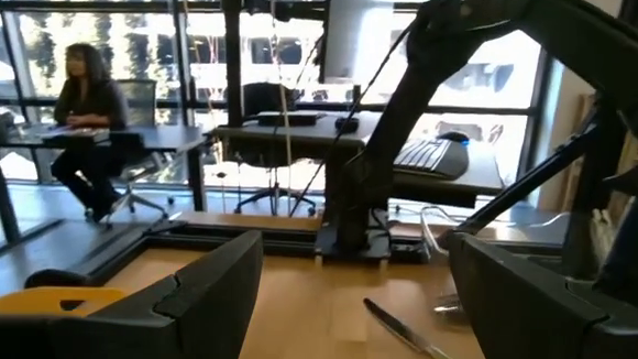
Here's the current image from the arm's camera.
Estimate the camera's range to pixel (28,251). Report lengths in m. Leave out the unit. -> 2.36
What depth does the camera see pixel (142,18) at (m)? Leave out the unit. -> 3.21
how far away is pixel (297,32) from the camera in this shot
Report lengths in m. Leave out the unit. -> 3.12
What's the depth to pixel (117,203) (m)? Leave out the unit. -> 2.83
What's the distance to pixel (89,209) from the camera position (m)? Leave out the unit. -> 2.77
